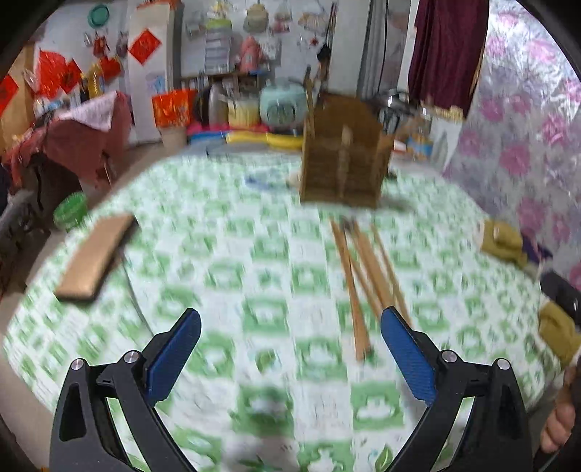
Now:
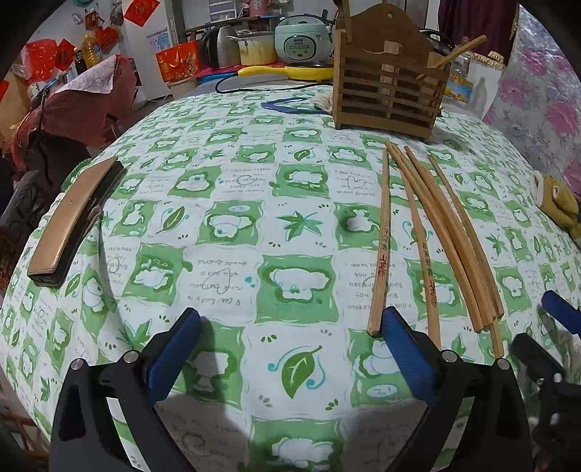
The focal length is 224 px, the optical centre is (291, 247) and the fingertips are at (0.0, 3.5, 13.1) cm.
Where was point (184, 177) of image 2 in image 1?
[189, 239]
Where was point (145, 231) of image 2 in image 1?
[164, 276]
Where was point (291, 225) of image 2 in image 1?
[263, 279]
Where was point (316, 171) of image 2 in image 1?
[281, 242]
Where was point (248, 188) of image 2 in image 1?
[236, 253]
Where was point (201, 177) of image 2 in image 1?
[202, 242]
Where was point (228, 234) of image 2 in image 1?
[223, 283]
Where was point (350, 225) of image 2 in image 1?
[301, 280]
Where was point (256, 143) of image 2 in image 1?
[240, 219]
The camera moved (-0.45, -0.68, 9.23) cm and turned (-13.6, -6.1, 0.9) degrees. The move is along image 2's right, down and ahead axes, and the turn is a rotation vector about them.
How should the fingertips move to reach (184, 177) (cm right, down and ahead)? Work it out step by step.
In image 1: (189, 239)
Lens distortion: too large to triangulate
Depth ≈ 19.0 cm
Right of the camera ≈ -10.3 cm
Down from the camera ≈ -6.7 cm
From the fingertips = (right, down, depth) - fingertips = (-10.3, -6.7, 19.0) - (0.0, 3.5, 13.1) = (-10.3, -10.2, 5.9) cm
Would the fingertips close on that exact spot? no
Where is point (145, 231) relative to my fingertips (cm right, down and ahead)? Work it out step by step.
In image 1: (164, 276)
Lens distortion: too large to triangulate
Depth ≈ 14.8 cm
Right of the camera ≈ -11.5 cm
Down from the camera ≈ -1.3 cm
From the fingertips = (right, down, depth) - fingertips = (-11.5, -1.3, 14.8) - (0.0, 3.5, 13.1) = (-11.5, -4.8, 1.7) cm
Would the fingertips close on that exact spot? no
